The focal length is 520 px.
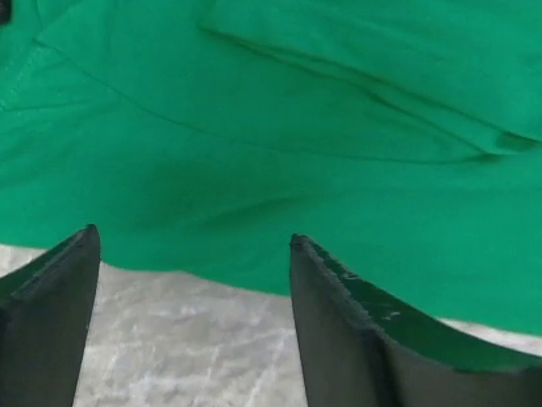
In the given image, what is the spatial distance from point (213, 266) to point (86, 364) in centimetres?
7.9

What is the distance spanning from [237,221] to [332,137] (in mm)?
55

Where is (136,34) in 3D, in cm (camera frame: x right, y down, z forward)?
(-5.0, -6.3, 18.5)

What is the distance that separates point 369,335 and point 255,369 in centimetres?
20.2

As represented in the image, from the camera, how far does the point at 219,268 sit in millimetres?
239

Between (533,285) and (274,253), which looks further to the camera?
(533,285)

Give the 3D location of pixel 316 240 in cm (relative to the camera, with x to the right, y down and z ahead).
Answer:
(2.1, 1.7, 24.8)

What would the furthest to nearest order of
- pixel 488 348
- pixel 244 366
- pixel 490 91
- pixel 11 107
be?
pixel 244 366
pixel 490 91
pixel 11 107
pixel 488 348

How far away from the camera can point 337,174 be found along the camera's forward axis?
233mm

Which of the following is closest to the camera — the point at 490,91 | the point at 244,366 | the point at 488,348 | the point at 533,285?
the point at 488,348

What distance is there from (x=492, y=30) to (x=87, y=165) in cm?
18.5

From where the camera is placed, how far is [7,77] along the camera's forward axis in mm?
180

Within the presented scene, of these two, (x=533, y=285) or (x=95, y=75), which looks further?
(x=533, y=285)

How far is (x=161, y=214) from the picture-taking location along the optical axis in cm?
22.1

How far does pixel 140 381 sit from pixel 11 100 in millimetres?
149

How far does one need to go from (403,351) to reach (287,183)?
16.0 centimetres

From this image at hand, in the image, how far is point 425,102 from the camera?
0.752 ft

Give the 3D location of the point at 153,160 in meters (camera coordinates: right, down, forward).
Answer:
(-0.049, -0.018, 0.209)

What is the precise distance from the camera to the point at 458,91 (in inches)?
9.02

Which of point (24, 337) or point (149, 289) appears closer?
point (24, 337)

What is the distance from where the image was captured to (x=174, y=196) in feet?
0.716

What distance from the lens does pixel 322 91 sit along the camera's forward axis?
217 millimetres

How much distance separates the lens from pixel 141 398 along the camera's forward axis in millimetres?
257
